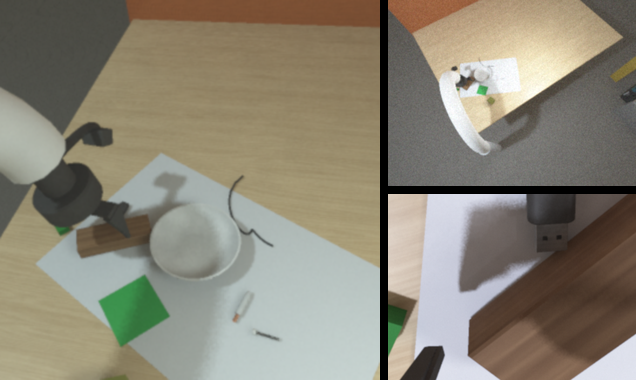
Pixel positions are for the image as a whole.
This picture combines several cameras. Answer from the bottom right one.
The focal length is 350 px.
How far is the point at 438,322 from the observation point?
15.2 cm

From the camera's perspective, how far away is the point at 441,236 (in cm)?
13.3

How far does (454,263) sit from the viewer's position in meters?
0.139

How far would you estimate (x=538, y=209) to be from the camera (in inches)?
4.71

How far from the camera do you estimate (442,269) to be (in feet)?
0.458

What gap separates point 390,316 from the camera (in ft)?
0.463

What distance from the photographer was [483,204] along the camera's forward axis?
128 millimetres
